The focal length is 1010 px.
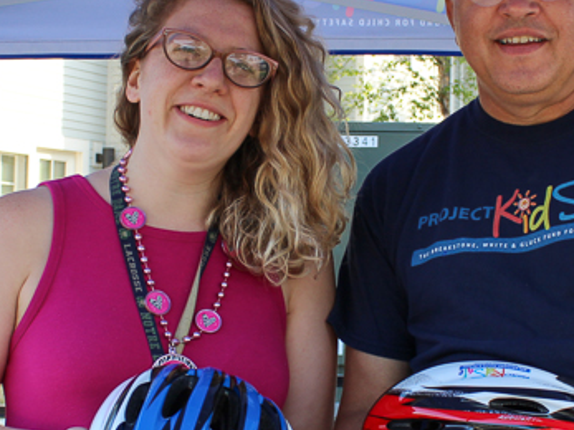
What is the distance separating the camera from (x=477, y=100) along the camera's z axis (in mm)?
2220

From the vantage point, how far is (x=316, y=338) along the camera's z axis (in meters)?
2.14

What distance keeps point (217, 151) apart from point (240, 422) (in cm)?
61

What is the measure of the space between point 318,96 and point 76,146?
17.1 metres

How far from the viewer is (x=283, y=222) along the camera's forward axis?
2084 mm

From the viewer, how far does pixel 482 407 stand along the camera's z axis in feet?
5.84

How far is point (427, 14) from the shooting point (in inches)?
168

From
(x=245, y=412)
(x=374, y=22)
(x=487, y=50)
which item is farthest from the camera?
(x=374, y=22)

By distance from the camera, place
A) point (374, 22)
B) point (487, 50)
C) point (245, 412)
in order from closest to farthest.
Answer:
point (245, 412)
point (487, 50)
point (374, 22)

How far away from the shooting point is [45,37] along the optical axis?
14.0 ft

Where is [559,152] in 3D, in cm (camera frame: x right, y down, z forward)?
(54, -12, 203)

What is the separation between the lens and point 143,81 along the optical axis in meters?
2.12

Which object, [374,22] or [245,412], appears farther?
[374,22]

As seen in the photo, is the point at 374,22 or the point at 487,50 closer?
the point at 487,50

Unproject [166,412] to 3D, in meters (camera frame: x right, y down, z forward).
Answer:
(-0.20, 0.32, 1.63)

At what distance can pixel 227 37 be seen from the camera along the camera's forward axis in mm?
2072

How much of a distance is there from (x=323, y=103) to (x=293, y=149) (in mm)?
151

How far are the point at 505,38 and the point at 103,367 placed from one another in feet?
3.35

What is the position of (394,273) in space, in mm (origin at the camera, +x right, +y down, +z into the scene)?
(230, 125, 2164)

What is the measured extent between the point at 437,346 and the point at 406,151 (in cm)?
51

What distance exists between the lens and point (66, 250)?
6.56ft

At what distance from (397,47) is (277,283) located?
2502 millimetres
